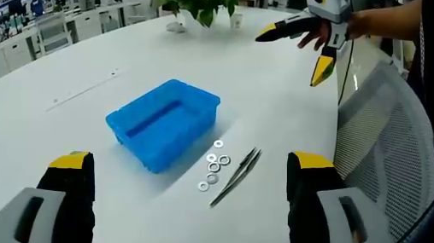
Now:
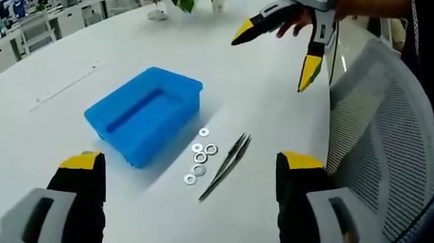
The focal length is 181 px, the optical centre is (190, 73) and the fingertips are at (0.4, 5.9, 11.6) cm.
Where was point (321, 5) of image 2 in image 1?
[336, 17]
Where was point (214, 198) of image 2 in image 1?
[225, 204]
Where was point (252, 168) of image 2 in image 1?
[262, 177]
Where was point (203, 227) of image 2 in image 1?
[212, 230]
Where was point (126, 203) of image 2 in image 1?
[140, 205]
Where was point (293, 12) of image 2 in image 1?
[313, 24]
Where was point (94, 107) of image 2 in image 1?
[115, 113]
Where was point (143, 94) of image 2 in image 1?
[162, 104]
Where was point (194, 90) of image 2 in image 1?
[211, 104]
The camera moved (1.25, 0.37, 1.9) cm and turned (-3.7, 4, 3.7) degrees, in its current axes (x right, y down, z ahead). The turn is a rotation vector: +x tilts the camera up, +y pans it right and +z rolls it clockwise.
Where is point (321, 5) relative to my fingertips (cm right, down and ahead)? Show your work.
Match in image 1: (336, 17)
Lens distortion: too large to triangulate
Depth by eye ≈ 18.7 cm
Right of the camera ≈ 18.2 cm
Down from the camera ≈ -9.5 cm
Offset = (right, down, depth) − fingertips = (18.2, -9.5, 18.7) − (0.4, 5.9, 11.6) = (17.8, -15.4, 7.1) cm
Would closing now pinch that exact spot? no
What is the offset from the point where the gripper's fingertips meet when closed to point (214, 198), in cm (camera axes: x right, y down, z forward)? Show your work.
Match in image 1: (225, 204)
Lens distortion: too large to triangulate
Depth by eye ≈ 17.8 cm
Right of the camera ≈ 2.9 cm
Down from the camera ≈ 14.9 cm
Offset = (right, down, depth) − fingertips = (2.9, 14.9, 17.8) − (0.4, 5.9, 11.6) = (2.5, 9.0, 6.2) cm
Would closing now pinch that exact spot? no
